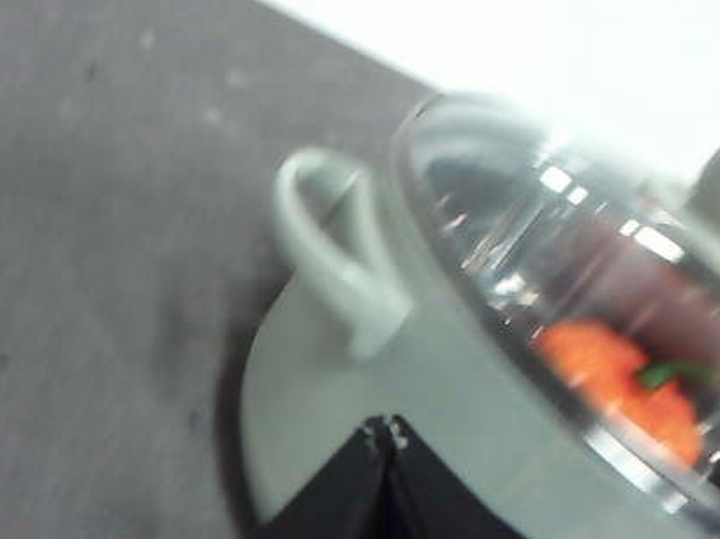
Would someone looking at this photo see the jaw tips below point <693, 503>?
No.
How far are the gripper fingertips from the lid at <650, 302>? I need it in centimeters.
Roughly 22.6cm.
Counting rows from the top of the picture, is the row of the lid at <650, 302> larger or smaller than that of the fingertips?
Smaller.
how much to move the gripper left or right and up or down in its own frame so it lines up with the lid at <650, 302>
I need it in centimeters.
11.0cm right and 5.2cm down.
